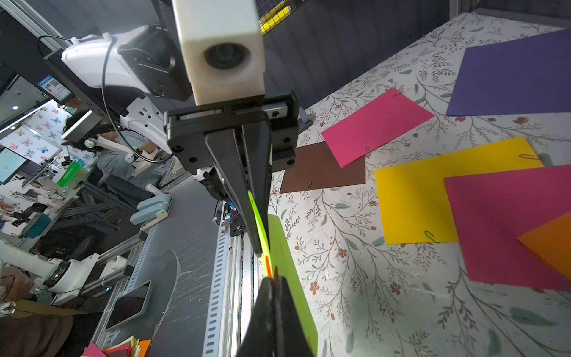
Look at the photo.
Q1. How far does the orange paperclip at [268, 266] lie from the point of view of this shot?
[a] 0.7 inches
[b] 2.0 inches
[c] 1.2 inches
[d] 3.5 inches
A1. [d] 3.5 inches

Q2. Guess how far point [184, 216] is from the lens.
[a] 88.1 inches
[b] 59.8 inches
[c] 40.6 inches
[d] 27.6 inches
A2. [d] 27.6 inches

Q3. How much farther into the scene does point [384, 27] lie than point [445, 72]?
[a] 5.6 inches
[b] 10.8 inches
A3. [a] 5.6 inches

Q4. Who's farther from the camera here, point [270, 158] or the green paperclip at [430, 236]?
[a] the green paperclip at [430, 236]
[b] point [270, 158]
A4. [a] the green paperclip at [430, 236]

